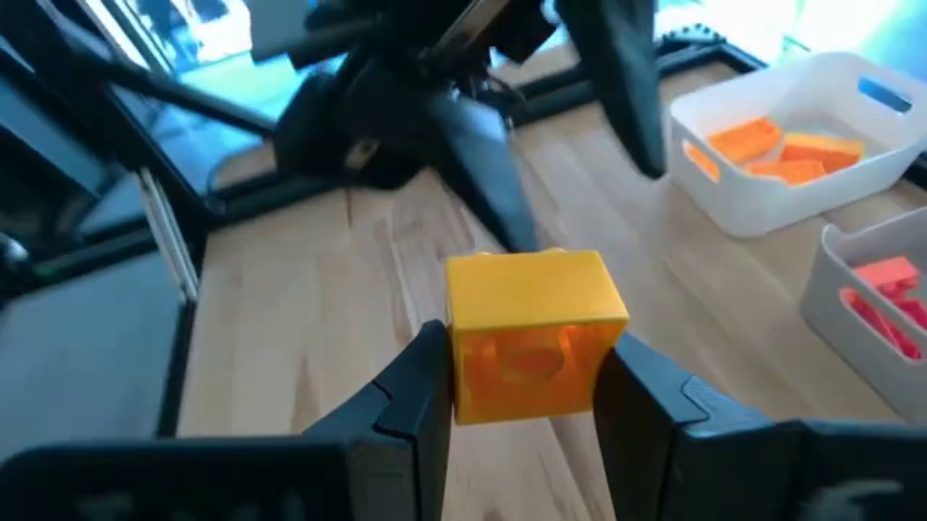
With fake shallow focus locked on the nearest part of the scene, which of the small yellow block at column 539, row 313 or the orange-red studded block at column 800, row 167 would look softer?
A. the small yellow block B. the orange-red studded block
Answer: B. the orange-red studded block
Which way, rightward or leftward in the camera's view, must the orange block at column 745, row 142 be slid to knock into the small yellow block at column 539, row 313?
A. leftward B. rightward
Answer: A. leftward
Suppose the orange block at column 745, row 142 and the small yellow block at column 539, row 313 swapped spots. In the image, which side of the small yellow block at column 539, row 313 would the orange block at column 745, row 142 then be on: left or right?
A. left B. right
Answer: A. left
